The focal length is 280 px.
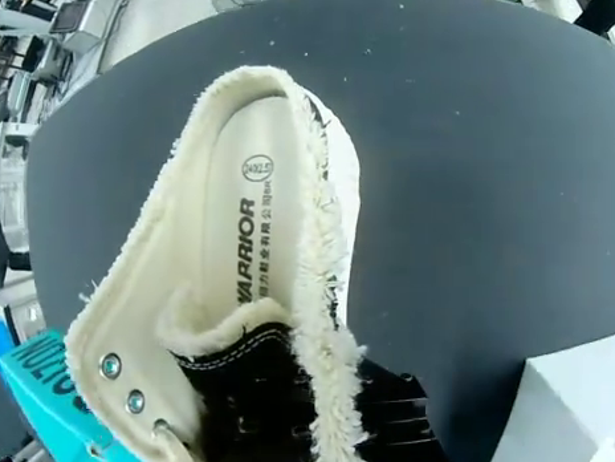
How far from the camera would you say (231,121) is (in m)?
0.11

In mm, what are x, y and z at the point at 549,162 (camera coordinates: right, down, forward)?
(211, -67, 175)

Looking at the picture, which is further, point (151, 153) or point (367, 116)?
point (151, 153)

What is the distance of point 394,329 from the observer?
0.22 meters

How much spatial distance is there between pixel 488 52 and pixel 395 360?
0.979ft

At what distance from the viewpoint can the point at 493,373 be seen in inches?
8.02

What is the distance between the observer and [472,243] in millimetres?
199

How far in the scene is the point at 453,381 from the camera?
0.21 meters

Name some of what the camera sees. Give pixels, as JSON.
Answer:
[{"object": "cream insole", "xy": [248, 211]}]

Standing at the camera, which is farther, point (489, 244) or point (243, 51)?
point (243, 51)

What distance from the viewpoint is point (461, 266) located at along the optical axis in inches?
8.00

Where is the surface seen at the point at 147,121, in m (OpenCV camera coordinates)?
(-0.173, -0.119, 0.249)

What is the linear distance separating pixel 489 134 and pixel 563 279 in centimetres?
15.6

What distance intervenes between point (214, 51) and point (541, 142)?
1.046ft

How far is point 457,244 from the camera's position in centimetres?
20.2

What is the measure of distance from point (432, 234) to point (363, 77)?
0.14 metres

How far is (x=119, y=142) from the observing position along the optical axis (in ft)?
0.86
